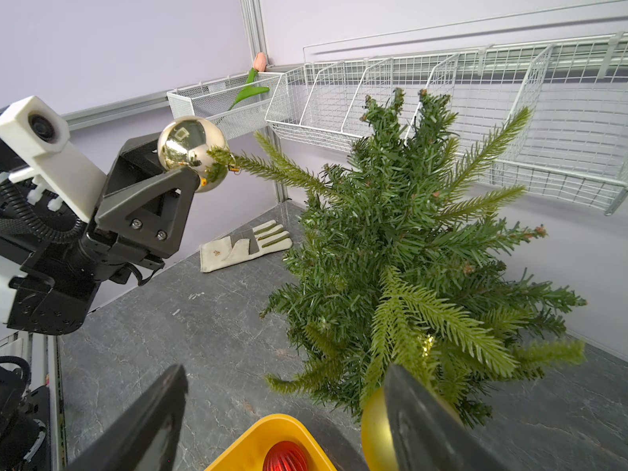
Of the statements the red ornament is nearer or the gold bauble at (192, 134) is nearer, regarding closeness to the lens, which one holds?
(a) the gold bauble is nearer
(b) the red ornament is nearer
a
To bring the gold bauble to the middle of the view, should the viewport pan right or left?
(a) left
(b) right
a
With two side-by-side cameras at this spot, which would have the smaller pixel offset between views: the gold bauble or the red ornament?
(a) the red ornament
(b) the gold bauble
a
Pulling the gold bauble to centre it in the picture: is the trailing edge its left or right side?
(a) right
(b) left
b
If the photo were read like a map with north at the top, which of the gold bauble or the red ornament would be further north?
(a) the gold bauble
(b) the red ornament
a
